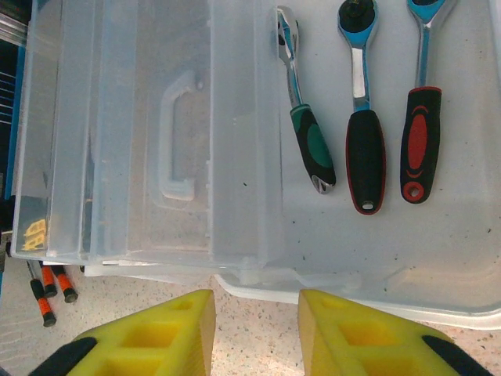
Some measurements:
<question>Can you confirm whether the green-and-black grip located at x=315, y=154 is wider than 3 cm?</question>
<answer>no</answer>
<question>The green-and-black grip located at x=315, y=154 needs to end up where the red-and-black grip located at x=421, y=129 is; how far left/right, up/down and forward/back should it go by the camera's axes? Report lengths in centimeters. A rough figure will do. Use signs: + is right and up and forward.</question>
<answer>[+5, +1, -4]</answer>
